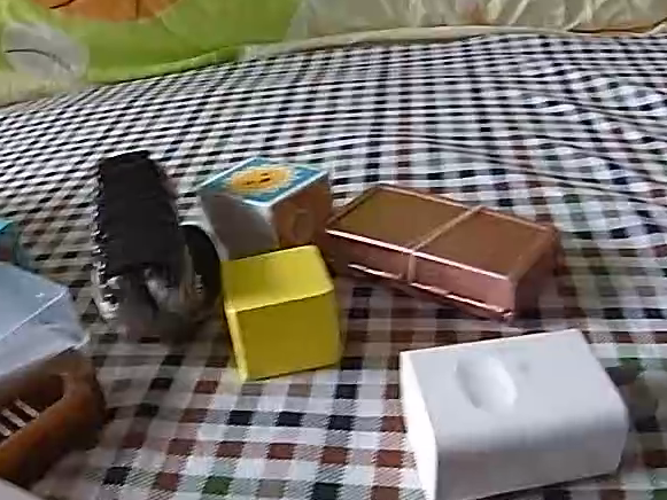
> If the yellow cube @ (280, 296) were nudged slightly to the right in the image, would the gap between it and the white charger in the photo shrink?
Yes
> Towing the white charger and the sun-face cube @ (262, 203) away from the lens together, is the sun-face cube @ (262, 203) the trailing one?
No
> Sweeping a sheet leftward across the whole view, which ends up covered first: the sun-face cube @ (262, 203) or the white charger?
The white charger
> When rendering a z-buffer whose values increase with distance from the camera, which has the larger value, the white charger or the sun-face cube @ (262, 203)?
The sun-face cube
